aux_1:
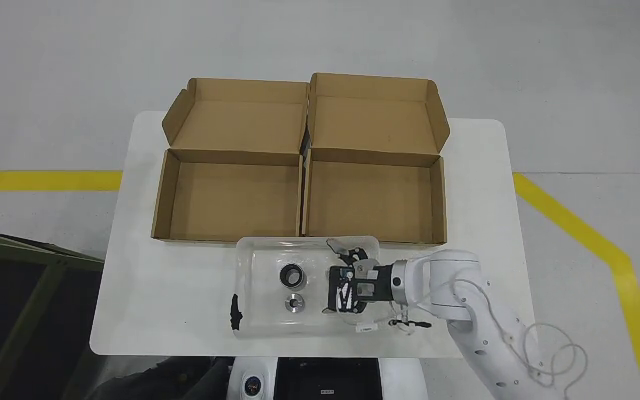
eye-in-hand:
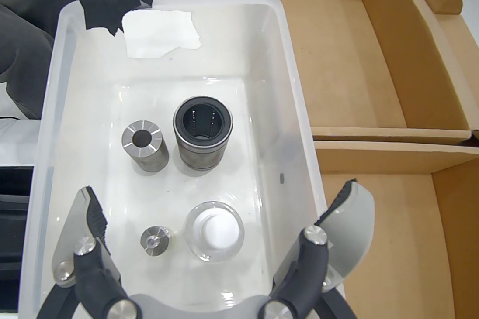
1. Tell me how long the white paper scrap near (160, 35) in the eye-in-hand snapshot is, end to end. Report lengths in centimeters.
Estimated 7.2 cm.
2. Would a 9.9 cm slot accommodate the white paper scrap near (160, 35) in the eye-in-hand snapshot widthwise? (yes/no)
yes
